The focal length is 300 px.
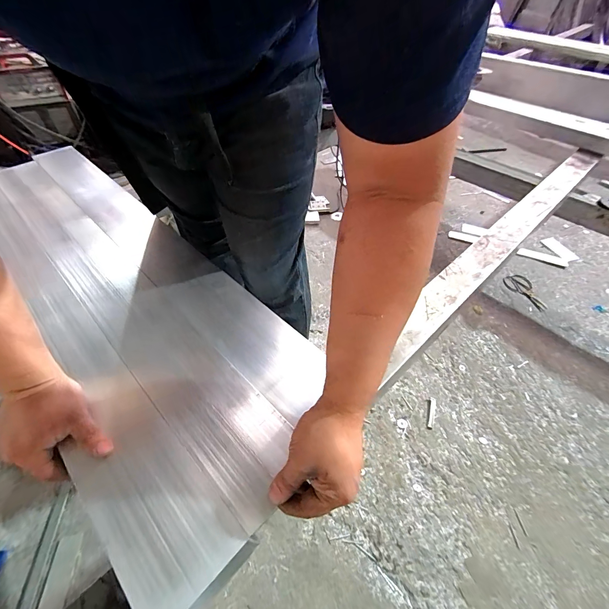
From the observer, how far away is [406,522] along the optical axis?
732mm

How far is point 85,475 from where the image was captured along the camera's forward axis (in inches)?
12.43

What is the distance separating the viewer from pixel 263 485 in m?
0.31

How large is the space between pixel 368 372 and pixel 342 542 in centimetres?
66.0

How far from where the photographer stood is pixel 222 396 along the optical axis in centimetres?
37.5

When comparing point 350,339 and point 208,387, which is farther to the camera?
point 208,387

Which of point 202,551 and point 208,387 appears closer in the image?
point 202,551

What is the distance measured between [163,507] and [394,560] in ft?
2.12

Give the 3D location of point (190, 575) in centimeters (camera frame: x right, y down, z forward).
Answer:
(-10.1, 24.0, 26.7)

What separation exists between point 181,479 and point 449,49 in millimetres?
423

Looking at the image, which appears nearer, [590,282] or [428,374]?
[428,374]

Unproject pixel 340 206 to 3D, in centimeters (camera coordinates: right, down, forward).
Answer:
(19.1, -52.3, 161.5)

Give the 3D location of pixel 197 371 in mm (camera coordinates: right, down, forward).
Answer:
(-141, 88, 398)

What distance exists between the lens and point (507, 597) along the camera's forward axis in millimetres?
647

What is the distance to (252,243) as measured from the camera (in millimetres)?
525

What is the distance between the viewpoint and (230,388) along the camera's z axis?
38.2cm

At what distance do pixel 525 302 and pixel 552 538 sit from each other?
78.9 centimetres

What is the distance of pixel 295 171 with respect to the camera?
46.9 cm

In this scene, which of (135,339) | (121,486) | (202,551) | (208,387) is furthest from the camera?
(135,339)

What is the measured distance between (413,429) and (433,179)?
812 mm

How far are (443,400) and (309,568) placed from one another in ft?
1.89

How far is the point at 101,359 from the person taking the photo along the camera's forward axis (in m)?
0.41

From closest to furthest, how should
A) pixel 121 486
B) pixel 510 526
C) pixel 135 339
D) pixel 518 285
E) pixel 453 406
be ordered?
pixel 121 486
pixel 135 339
pixel 510 526
pixel 453 406
pixel 518 285
